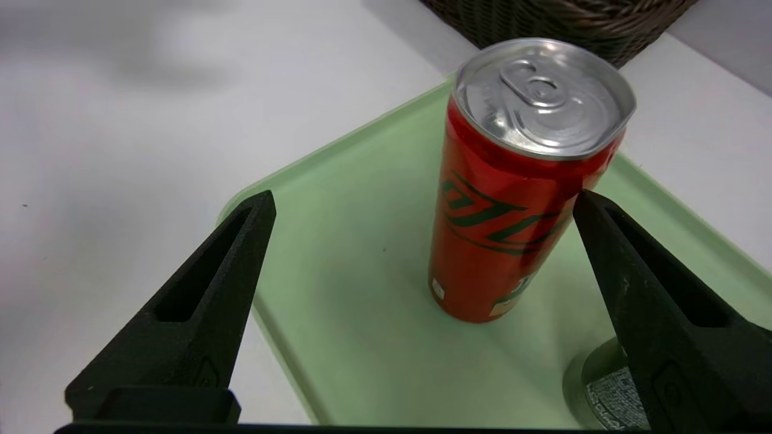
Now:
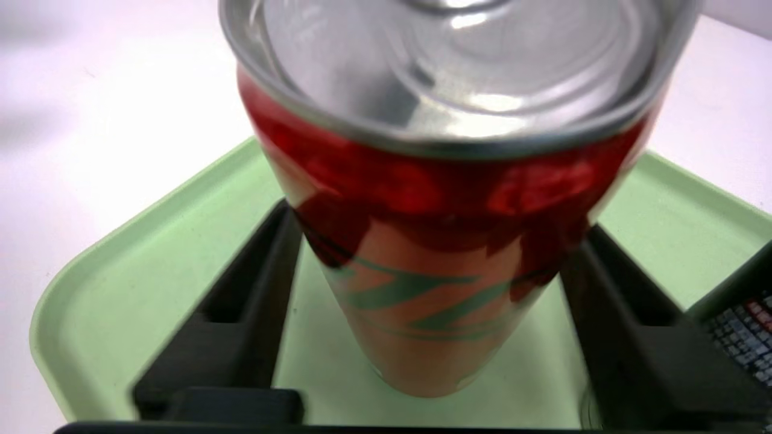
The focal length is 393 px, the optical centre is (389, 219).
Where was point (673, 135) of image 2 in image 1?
[689, 177]
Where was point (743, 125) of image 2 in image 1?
[751, 178]
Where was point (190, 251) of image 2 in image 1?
[313, 197]
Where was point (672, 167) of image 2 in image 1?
[678, 201]
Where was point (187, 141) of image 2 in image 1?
[313, 116]
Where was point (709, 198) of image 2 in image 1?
[702, 229]
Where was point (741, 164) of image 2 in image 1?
[738, 208]
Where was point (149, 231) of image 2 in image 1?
[286, 178]
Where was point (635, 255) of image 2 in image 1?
hidden
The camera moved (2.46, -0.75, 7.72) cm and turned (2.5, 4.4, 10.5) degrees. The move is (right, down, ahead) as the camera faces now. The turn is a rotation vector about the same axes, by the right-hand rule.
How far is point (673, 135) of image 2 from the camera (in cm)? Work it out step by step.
Match in image 1: (689, 177)
Lens distortion: small
Without the rotation = (689, 177) rotated by (-2.5, -4.4, -10.5) degrees = (632, 148)
Shift in x = 632 − 673 = -41 px
Pixels from centre = 632 − 389 = 243 px
Depth = (focal length × move right − pixels from centre × move ahead) ÷ shift = (393 × 2.46 − 243 × 7.72) ÷ (-41) = (966.78 − 1875.96) ÷ (-41) = -909.18 ÷ (-41) = 22.2 cm
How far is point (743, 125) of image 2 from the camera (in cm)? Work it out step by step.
Match in image 1: (751, 178)
Lens distortion: small
Without the rotation = (751, 178) rotated by (-2.5, -4.4, -10.5) degrees = (686, 139)
Shift in x = 686 − 743 = -57 px
Pixels from centre = 686 − 389 = 297 px
Depth = (focal length × move right − pixels from centre × move ahead) ÷ shift = (393 × 2.46 − 297 × 7.72) ÷ (-57) = (966.78 − 2292.84) ÷ (-57) = -1326.06 ÷ (-57) = 23.3 cm
